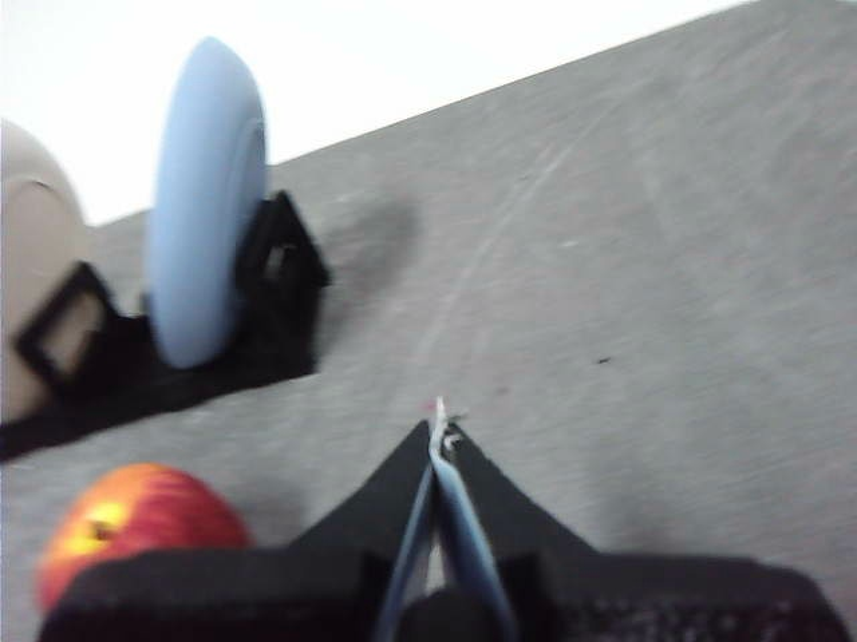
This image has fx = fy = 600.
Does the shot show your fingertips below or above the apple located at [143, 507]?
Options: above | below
above
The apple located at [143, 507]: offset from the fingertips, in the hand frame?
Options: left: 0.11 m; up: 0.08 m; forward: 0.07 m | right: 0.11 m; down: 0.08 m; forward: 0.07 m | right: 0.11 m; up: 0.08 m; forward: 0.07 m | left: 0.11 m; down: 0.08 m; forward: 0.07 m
left: 0.11 m; down: 0.08 m; forward: 0.07 m
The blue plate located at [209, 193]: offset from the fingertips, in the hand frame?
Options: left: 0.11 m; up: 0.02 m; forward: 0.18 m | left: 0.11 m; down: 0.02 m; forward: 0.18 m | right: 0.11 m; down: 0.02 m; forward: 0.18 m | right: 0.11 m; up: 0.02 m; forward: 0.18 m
left: 0.11 m; up: 0.02 m; forward: 0.18 m
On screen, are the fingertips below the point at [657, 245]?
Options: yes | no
yes
